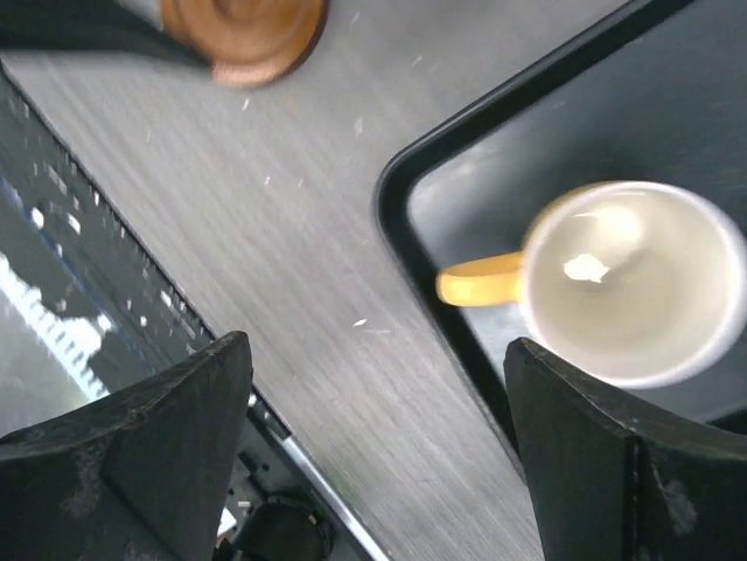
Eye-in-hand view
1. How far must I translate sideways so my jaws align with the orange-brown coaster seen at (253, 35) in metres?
0.077 meters to the left
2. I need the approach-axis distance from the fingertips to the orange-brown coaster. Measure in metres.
approximately 0.230 meters
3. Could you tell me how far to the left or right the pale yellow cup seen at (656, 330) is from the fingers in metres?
0.117 meters to the right
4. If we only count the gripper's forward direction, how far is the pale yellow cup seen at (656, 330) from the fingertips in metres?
approximately 0.040 meters
